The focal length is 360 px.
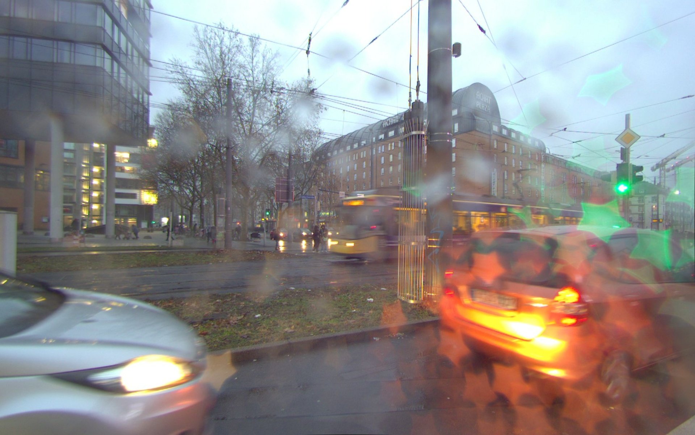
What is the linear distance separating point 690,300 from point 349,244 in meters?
12.7

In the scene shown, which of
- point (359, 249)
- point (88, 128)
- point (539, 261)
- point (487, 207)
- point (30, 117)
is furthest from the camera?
point (88, 128)

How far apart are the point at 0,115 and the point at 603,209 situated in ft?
139

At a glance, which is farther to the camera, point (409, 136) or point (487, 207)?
point (487, 207)

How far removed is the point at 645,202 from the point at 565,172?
2.13m

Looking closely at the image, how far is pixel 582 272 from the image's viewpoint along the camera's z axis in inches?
117

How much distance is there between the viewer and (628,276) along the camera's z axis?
3612mm

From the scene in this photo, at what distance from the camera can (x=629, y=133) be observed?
997 centimetres

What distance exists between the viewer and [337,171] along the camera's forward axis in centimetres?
2110

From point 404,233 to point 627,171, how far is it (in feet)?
99.4

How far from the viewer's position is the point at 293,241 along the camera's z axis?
127ft

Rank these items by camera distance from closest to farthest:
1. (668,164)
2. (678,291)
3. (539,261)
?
(539,261) → (678,291) → (668,164)

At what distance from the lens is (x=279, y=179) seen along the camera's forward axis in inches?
1517

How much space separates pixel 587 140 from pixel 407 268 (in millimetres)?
8054

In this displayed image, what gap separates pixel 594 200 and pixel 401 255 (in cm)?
773

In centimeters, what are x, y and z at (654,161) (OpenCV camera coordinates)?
(832, -155, 975)

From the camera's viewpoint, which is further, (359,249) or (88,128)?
(88,128)

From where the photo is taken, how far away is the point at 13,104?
90.6ft

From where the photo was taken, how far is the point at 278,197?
38413 millimetres

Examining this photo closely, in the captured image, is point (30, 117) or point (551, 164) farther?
point (30, 117)

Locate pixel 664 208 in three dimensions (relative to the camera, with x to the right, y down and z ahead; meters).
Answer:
(8.56, -0.30, 9.70)

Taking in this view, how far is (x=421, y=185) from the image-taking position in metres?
6.06

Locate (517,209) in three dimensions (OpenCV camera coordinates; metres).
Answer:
(10.20, -0.60, 21.78)
